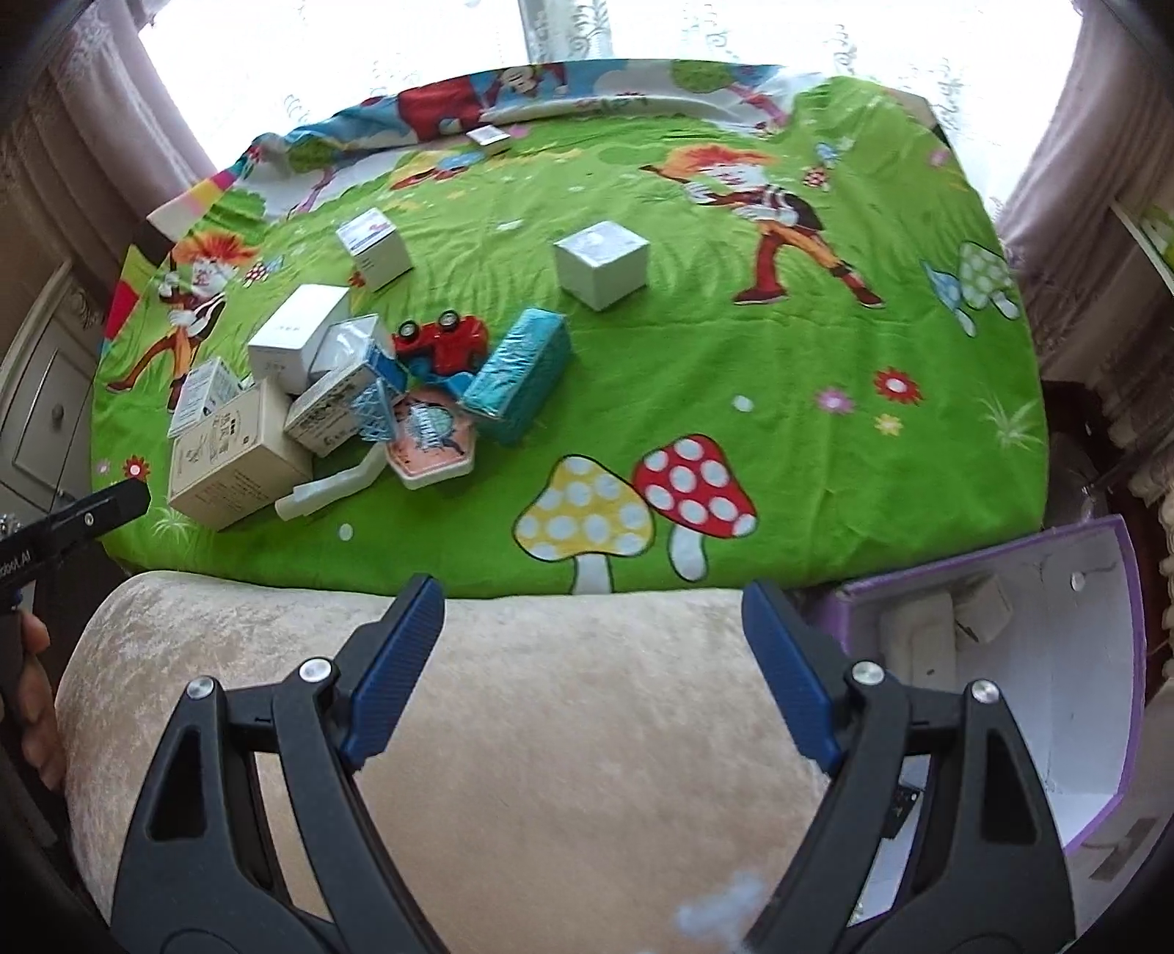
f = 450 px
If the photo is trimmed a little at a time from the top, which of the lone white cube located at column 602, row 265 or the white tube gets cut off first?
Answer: the lone white cube
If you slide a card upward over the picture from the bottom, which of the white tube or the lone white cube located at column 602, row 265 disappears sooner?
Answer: the white tube
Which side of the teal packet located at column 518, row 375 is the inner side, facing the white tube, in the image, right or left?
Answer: left
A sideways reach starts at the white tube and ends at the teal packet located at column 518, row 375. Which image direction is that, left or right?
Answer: right
